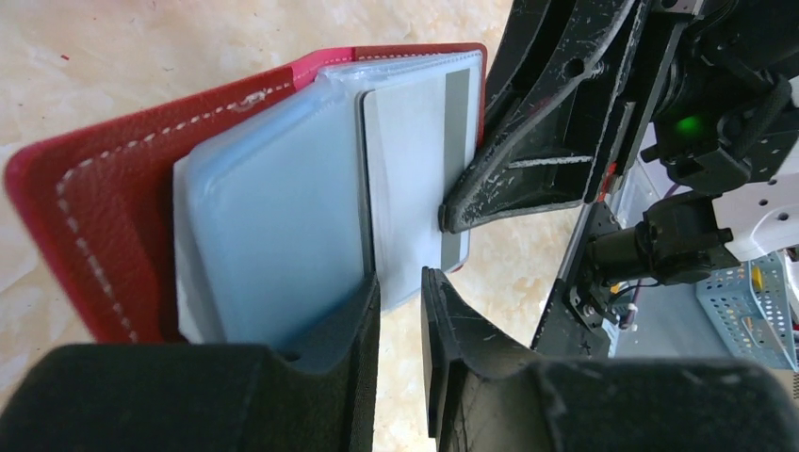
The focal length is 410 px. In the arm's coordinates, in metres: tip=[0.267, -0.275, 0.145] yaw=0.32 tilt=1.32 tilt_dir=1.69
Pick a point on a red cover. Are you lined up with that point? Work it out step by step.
Red cover: pixel (89, 176)
Spot straight below the gripper: (401, 280)
Offset right in the picture ≈ -0.095 m
Offset up in the picture ≈ -0.006 m (measured in the arm's xy plane; from this camera angle, the point appears above the landing spot)
Picture right, in the arm's axes = (cos(yaw), sin(yaw)) = (cos(0.32), sin(0.32)) = (0.949, 0.315)
Picture up, in the arm's axes = (-sin(yaw), cos(yaw)) = (-0.315, 0.949)
Move = offset right × picture right + offset up × picture up = -0.095 × (0.949, 0.315) + (-0.006) × (-0.315, 0.949) = (-0.088, -0.036) m
New position = tip + move = (0.267, -0.275) + (-0.088, -0.036) = (0.179, -0.311) m
Distance to move = √((-0.088)² + (-0.036)²) = 0.095 m
Lined up (within 0.02 m)? 0.095 ≥ 0.02, so no
